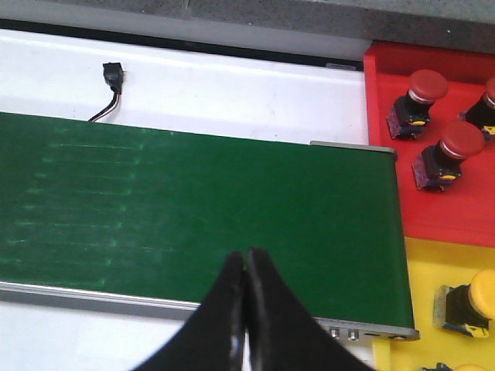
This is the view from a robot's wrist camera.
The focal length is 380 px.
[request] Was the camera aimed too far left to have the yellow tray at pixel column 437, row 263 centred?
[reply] yes
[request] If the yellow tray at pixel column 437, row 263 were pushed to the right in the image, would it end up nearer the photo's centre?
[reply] no
